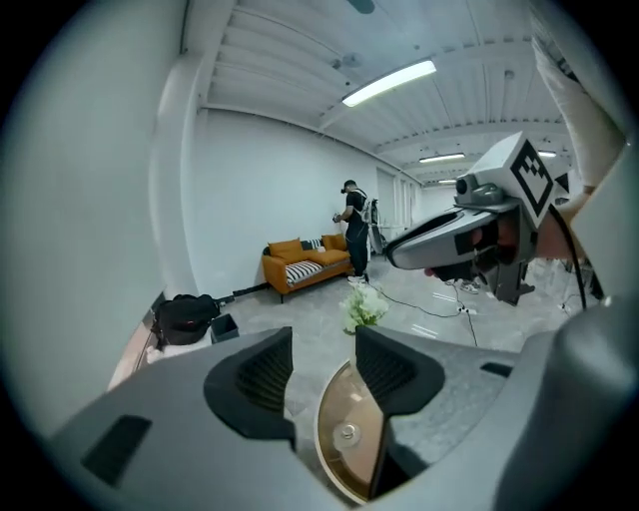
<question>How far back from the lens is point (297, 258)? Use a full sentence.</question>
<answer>Seen from the camera, point (297, 258) lies at a depth of 236 cm.</answer>
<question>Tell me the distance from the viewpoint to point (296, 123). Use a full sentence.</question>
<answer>The z-distance from the camera to point (296, 123) is 211 cm.</answer>
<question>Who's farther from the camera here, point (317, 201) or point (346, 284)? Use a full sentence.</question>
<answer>Of the two, point (317, 201) and point (346, 284), the farther is point (317, 201).</answer>
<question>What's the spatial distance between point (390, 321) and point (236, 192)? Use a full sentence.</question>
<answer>Between point (390, 321) and point (236, 192), the distance is 259 cm.</answer>
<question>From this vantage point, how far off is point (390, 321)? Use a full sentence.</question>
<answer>The camera is separated from point (390, 321) by 143 cm.</answer>
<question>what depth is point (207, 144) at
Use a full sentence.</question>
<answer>Along the camera's viewing axis, point (207, 144) is 151 cm out.</answer>
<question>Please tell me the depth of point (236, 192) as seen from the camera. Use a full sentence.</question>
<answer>Point (236, 192) appears at a camera distance of 192 cm.</answer>
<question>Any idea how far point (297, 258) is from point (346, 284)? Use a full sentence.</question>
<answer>A straight line from point (297, 258) to point (346, 284) would be 89 cm long.</answer>
